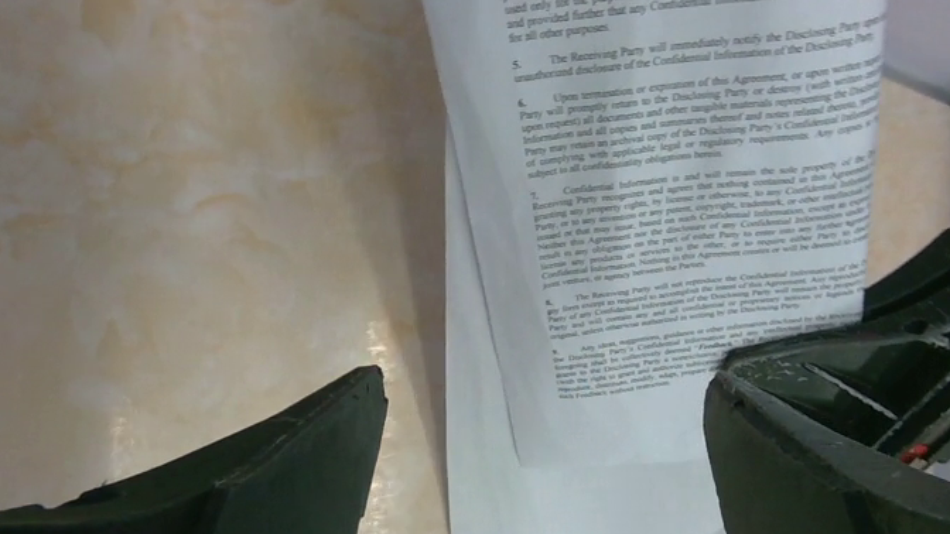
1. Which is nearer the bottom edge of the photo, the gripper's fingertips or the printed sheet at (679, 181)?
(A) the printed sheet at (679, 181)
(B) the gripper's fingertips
(B) the gripper's fingertips
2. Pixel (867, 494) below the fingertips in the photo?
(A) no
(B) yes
(B) yes
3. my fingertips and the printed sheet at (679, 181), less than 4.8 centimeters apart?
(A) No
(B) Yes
(A) No
